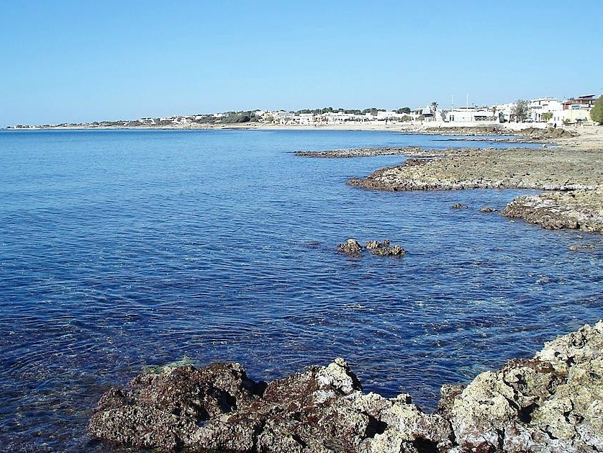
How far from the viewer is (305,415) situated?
33.9ft

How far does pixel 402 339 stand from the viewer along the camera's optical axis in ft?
48.8

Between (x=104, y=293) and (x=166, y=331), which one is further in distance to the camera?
(x=104, y=293)

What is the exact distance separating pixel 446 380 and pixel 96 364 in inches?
308

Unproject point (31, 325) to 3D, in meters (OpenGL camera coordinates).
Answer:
(-7.43, -2.71, -15.99)

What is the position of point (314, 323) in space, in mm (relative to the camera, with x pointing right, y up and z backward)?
(344, -2648, -16124)

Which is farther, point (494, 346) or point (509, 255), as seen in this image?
point (509, 255)

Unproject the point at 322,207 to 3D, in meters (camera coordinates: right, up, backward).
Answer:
(1.38, 1.27, -38.01)

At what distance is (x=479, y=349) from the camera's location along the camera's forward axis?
14.2 m

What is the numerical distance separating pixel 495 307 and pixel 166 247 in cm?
1472

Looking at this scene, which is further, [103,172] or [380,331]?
[103,172]

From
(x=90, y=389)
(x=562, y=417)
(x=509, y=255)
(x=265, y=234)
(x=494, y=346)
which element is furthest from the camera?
(x=265, y=234)

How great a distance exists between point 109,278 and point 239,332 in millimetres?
7550

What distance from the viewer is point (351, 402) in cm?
1033

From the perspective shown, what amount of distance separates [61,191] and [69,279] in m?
29.9

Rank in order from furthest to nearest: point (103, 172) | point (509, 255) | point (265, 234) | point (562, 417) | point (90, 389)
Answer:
point (103, 172) > point (265, 234) > point (509, 255) > point (90, 389) > point (562, 417)

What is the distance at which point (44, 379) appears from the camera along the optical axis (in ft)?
41.4

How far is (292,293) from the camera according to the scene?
18.9 metres

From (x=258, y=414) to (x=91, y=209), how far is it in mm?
30950

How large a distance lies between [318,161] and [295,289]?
61.2 m

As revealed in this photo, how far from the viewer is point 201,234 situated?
95.8ft

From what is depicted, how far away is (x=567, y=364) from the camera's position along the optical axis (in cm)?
1176

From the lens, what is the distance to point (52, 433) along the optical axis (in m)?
10.4
